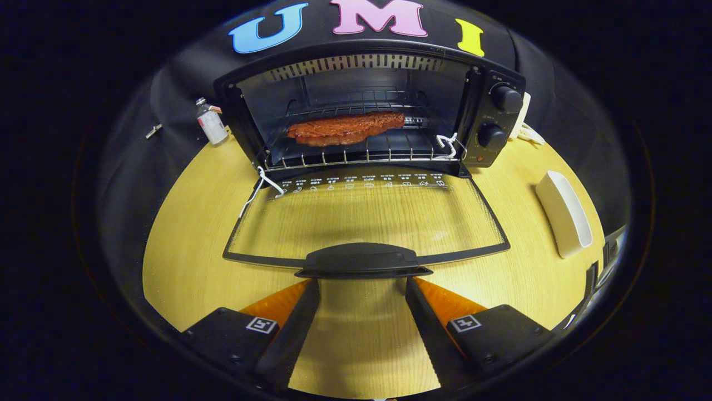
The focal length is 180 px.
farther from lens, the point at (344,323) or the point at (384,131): The point at (384,131)
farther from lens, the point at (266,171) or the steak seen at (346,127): The point at (266,171)
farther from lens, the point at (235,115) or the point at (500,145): The point at (500,145)
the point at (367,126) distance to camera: 0.162 m
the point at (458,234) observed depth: 0.168 m
